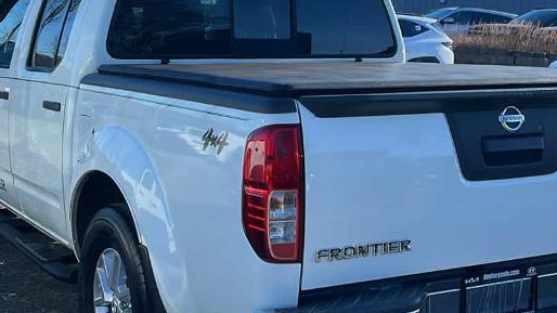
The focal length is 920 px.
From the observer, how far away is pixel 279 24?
194 inches

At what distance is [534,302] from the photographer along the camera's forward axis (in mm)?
3540

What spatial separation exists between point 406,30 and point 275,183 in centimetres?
1337

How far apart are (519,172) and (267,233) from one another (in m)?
1.04

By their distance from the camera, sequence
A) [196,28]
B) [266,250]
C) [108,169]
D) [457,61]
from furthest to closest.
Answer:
1. [457,61]
2. [196,28]
3. [108,169]
4. [266,250]

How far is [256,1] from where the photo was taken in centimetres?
488

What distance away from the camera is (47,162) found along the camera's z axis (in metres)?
4.75

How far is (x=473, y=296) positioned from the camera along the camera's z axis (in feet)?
11.1

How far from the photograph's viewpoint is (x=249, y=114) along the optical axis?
3071mm

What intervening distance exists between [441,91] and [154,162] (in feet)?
3.73

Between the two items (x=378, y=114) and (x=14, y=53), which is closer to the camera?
(x=378, y=114)

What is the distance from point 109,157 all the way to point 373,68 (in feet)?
4.15

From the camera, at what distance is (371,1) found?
5359 millimetres

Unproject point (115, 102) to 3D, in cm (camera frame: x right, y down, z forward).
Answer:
(-70, -23, 396)

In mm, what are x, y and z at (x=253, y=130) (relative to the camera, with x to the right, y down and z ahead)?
(-84, -86, 3036)

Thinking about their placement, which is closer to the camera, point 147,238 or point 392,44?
point 147,238

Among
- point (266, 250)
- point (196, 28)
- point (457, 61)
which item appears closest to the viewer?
point (266, 250)

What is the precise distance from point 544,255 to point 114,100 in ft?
6.23

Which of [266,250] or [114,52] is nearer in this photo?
[266,250]

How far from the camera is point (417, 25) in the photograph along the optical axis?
1609 cm

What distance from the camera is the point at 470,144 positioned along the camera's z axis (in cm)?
331

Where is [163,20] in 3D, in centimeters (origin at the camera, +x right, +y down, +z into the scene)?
(-58, -69, 464)

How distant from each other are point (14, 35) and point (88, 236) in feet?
6.71
